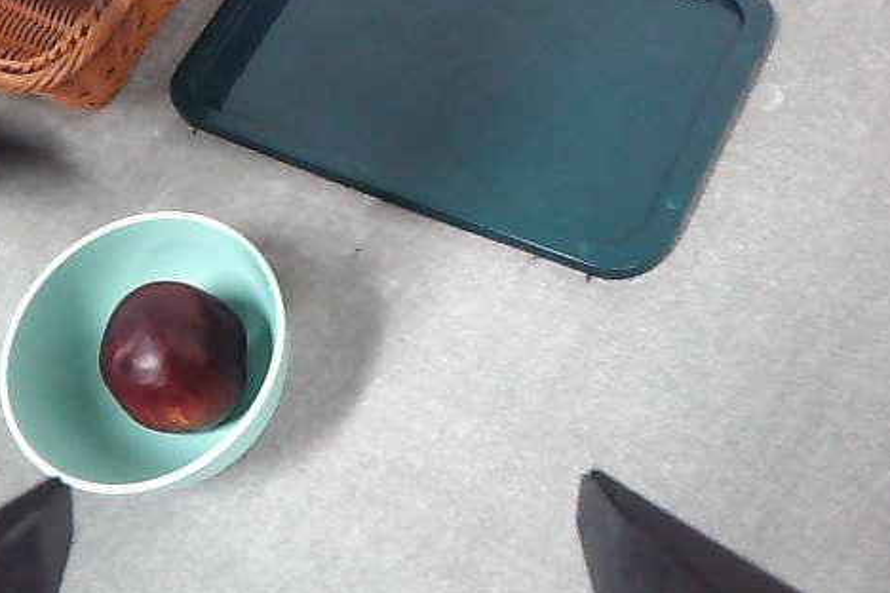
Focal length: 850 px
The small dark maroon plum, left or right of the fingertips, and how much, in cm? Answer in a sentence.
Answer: The off-center distance of the small dark maroon plum from the gripper centerline is 6.0 cm left.
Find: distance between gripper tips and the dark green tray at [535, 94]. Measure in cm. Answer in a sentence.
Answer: The distance from the fingertips to the dark green tray is 32.6 cm.
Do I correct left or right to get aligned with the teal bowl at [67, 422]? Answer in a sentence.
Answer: Compared with the jaws, the teal bowl is off to the left.
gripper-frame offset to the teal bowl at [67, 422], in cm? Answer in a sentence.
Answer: The hand-frame displacement from the fingertips to the teal bowl at [67, 422] is 10.9 cm left, 11.0 cm down and 21.5 cm forward.
